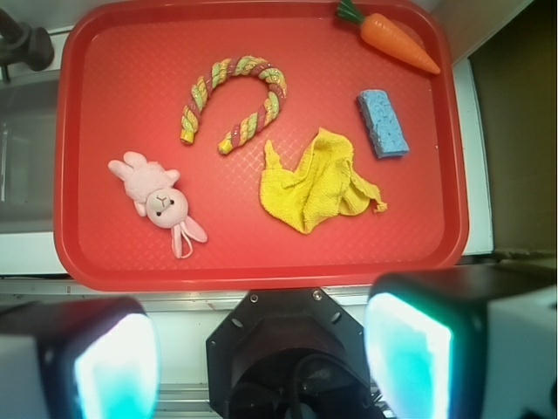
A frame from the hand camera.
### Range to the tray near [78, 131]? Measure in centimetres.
28.4

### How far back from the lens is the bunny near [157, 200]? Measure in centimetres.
24.9

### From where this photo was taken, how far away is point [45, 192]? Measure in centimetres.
28.7

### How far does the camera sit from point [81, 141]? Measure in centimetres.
28.4

